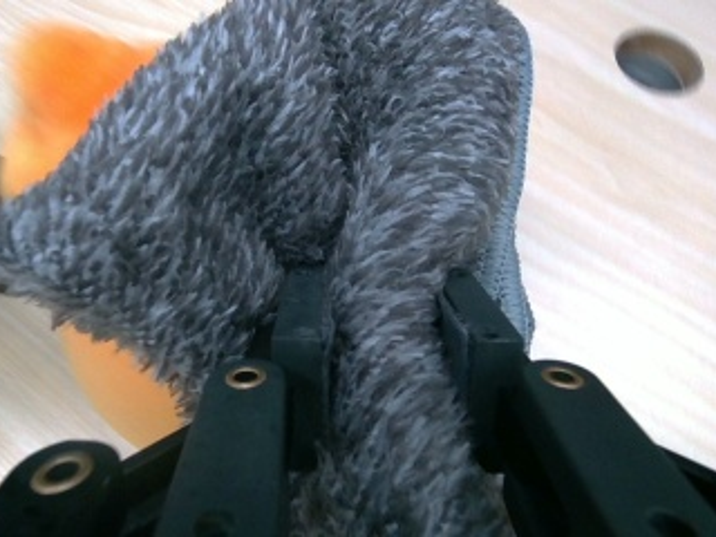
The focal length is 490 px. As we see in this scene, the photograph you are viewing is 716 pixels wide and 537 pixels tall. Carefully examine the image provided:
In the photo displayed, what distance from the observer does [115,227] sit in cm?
8.7

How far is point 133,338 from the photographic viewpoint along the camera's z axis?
9.3 centimetres

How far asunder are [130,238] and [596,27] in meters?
0.310

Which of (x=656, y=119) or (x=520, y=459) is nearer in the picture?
(x=520, y=459)

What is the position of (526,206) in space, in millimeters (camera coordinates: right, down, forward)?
(82, -30, 241)

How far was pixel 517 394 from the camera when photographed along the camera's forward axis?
71 millimetres

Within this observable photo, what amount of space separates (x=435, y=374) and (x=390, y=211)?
33 mm

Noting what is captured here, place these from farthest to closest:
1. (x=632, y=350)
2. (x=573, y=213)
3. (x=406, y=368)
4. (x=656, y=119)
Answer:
(x=656, y=119) → (x=573, y=213) → (x=632, y=350) → (x=406, y=368)

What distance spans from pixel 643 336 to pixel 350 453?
0.188 metres

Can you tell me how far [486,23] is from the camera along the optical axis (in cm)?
11.3

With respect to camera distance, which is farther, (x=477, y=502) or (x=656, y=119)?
(x=656, y=119)

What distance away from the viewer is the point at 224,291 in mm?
99

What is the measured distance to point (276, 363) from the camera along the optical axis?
0.250 feet

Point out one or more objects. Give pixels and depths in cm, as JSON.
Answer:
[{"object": "grey fuzzy cloth", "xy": [309, 168], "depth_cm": 10.8}]

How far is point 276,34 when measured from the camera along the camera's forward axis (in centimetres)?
9.9

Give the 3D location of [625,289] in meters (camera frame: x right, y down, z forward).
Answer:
(0.121, 0.010, 0.227)

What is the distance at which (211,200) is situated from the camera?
97 millimetres

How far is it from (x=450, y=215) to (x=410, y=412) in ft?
0.127
